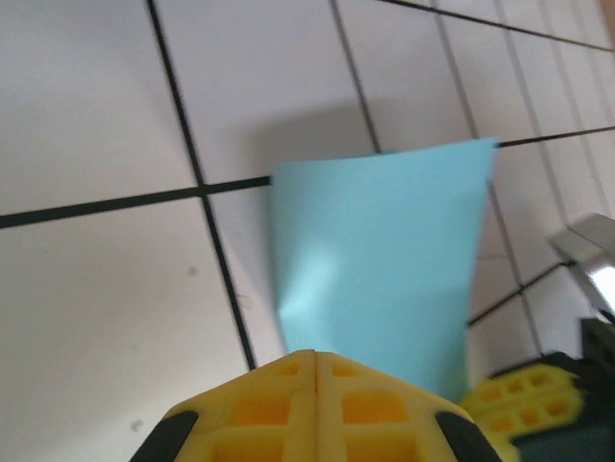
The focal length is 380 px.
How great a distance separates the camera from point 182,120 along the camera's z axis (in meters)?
0.142

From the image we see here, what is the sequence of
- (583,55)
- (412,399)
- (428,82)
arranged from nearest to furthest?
(412,399) → (428,82) → (583,55)

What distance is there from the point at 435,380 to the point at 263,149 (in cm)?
13.9

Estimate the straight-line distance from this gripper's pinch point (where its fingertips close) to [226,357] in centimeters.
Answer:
5.2

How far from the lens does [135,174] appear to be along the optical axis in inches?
5.09

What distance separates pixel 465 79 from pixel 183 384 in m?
0.261

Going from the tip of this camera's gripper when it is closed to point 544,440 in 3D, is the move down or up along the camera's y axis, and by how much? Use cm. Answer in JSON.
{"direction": "down", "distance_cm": 4.7}

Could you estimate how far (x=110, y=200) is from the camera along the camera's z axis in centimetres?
12.4

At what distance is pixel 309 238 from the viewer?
0.149m

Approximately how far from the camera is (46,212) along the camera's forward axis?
0.113 meters

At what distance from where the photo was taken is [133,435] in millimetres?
115

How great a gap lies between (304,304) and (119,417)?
0.240 feet

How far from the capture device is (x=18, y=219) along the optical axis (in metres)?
0.109

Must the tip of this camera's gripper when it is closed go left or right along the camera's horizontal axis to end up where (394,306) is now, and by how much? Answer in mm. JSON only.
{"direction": "right", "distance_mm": 39}

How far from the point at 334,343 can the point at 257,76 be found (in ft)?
0.392

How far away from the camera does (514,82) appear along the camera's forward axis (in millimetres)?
310

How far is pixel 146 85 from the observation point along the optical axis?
0.451ft

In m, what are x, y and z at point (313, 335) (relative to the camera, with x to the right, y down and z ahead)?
(0.003, 0.042, 0.155)

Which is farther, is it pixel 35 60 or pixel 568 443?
pixel 568 443

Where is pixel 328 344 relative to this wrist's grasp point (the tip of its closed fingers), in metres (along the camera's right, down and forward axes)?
(0.008, 0.012, 0.065)

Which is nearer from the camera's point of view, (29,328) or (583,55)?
(29,328)

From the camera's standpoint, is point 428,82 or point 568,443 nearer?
point 568,443

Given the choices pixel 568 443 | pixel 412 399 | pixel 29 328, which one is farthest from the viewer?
pixel 568 443

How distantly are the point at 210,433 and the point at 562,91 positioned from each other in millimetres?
439

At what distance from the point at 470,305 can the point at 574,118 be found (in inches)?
10.78

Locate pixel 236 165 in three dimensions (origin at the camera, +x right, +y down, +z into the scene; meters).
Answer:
(-0.028, -0.027, 0.152)

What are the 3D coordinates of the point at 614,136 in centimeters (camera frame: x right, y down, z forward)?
(35.3, -11.1, 43.1)
